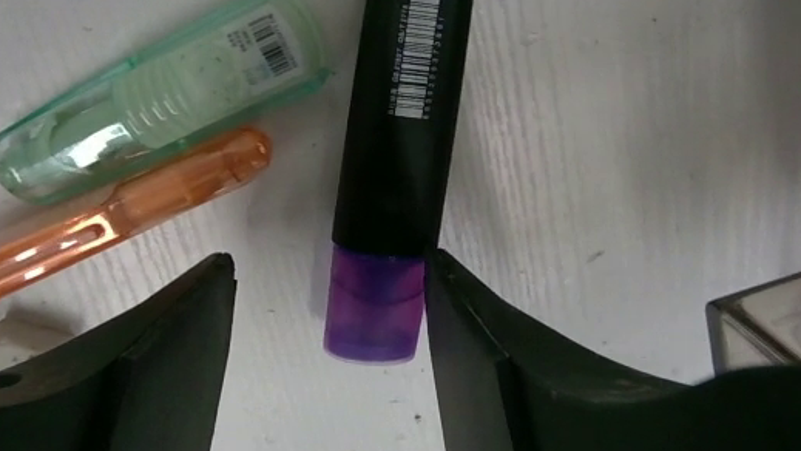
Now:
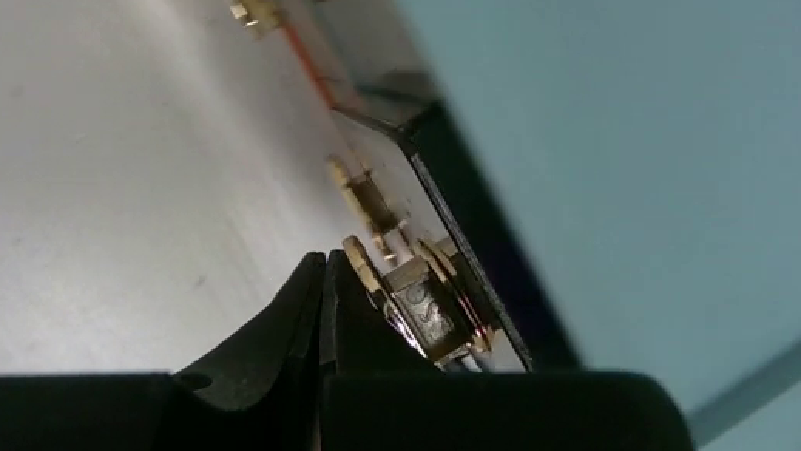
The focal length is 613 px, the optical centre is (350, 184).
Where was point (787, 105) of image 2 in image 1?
out of view
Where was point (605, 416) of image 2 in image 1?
on the gripper
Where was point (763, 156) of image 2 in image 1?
out of view
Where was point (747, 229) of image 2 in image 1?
out of view
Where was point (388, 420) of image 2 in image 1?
on the gripper
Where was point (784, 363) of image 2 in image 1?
out of view
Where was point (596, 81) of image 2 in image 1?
out of view
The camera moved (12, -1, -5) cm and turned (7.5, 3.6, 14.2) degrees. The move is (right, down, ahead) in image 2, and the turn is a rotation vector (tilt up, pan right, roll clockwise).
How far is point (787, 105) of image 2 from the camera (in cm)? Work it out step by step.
Match in image 1: out of view, so can't triangulate
Estimated depth ≈ 8.7 cm
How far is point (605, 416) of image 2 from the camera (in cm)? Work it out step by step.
Match in image 1: it moves with the camera, so can't triangulate
Estimated depth ≈ 3.2 cm
